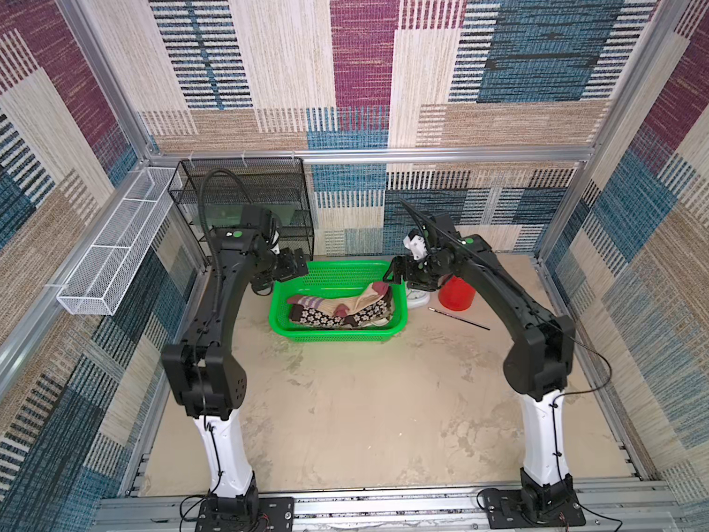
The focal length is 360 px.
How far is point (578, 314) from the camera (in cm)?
108.7
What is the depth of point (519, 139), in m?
0.95
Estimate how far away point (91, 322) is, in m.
0.76
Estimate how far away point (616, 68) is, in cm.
81.9
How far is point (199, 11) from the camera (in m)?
0.71
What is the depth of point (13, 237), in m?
0.59
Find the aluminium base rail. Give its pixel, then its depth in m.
(622, 524), 0.671 m
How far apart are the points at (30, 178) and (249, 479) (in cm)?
66.2
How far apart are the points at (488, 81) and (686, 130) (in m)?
0.41
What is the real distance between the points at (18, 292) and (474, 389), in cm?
96.6
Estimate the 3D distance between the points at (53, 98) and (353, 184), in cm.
68.0
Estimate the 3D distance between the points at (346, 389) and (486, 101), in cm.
80.2
